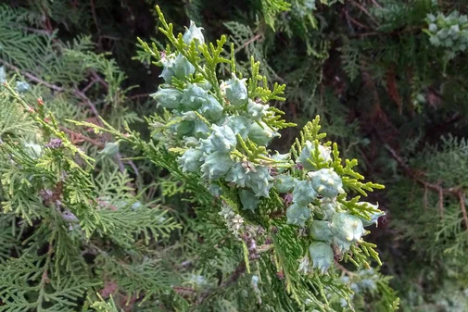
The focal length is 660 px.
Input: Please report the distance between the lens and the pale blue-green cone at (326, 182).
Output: The pale blue-green cone at (326, 182) sits about 287 millimeters away.
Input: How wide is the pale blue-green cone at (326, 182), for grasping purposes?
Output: Looks like 12 millimeters.
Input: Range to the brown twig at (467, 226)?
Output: 542 millimeters.
